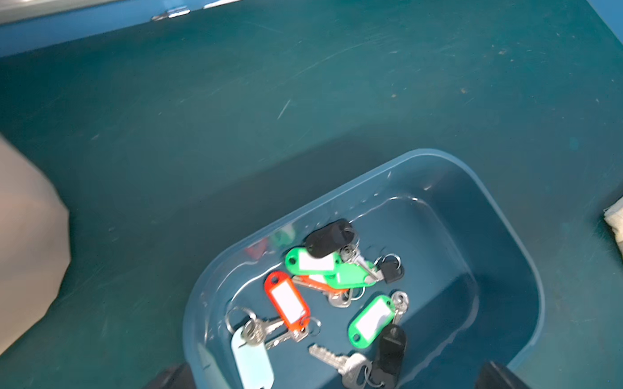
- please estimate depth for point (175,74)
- 29.4 centimetres.
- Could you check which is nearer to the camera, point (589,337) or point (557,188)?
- Point (589,337).
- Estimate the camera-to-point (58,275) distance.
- 22.2 centimetres.
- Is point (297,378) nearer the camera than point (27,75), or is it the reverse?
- Point (297,378).
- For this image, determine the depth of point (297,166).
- 28.3 centimetres.
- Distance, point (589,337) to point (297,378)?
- 29.4 centimetres.
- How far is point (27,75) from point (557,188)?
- 53.6 centimetres.
